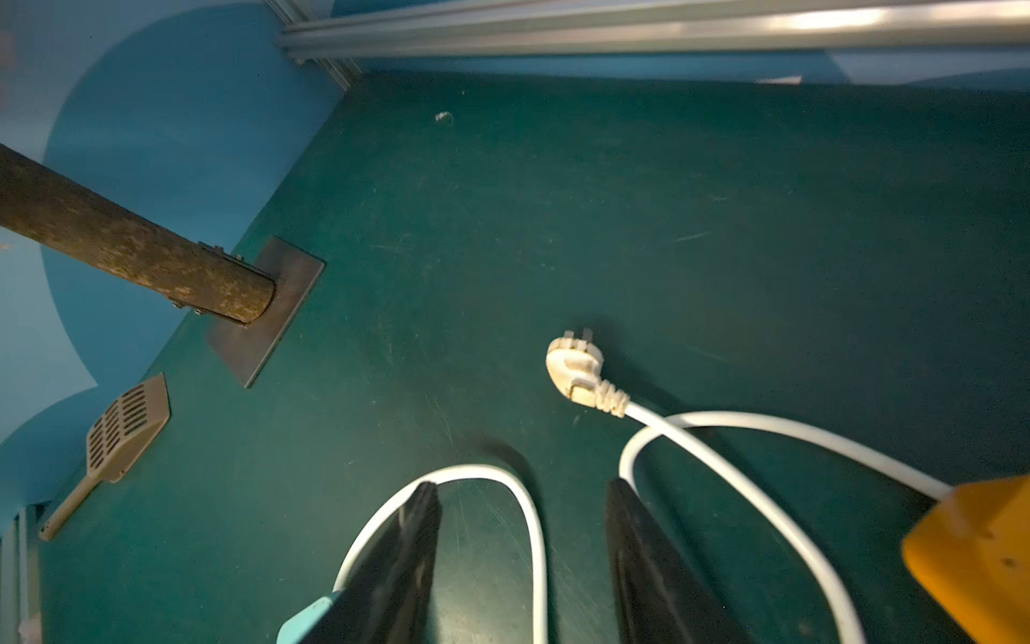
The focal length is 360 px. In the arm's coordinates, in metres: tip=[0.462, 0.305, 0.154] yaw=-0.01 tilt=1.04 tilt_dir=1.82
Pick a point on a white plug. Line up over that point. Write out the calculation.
White plug: at (574, 356)
Going straight down, the gripper lands at: (612, 519)
Error right in the image: about -0.009 m
Error up in the image: about 0.082 m
Image right, in the arm's axes = (cos(yaw), sin(yaw)) = (cos(-0.01), sin(-0.01)) = (1.000, -0.010)
Image up, in the arm's axes = (-sin(yaw), cos(yaw)) = (0.010, 1.000)
Move = error right * image right + error up * image up = -0.009 * (1.000, -0.010) + 0.082 * (0.010, 1.000) = (-0.008, 0.082) m
Goal = tip + move = (0.462, 0.305) + (-0.008, 0.082) = (0.454, 0.387) m
Length of the move = sqrt((-0.008)^2 + 0.082^2) = 0.082 m
Lined up before moving (within 0.02 m)? 0.082 >= 0.02, so no
